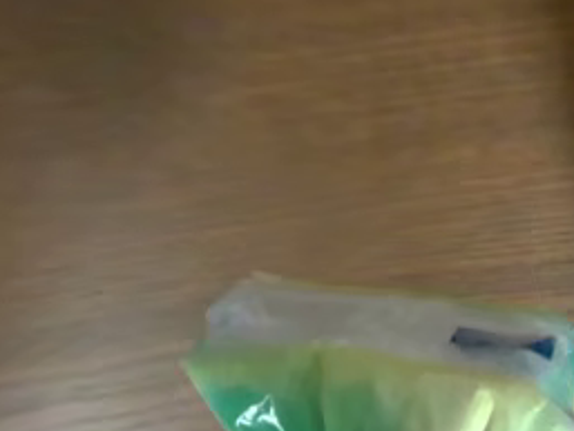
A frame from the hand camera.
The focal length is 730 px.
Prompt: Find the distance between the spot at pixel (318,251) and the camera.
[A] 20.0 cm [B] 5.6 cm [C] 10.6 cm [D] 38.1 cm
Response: A

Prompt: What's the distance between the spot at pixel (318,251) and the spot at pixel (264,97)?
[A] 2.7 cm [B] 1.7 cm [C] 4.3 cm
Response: C

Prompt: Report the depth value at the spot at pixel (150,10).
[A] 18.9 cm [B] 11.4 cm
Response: A

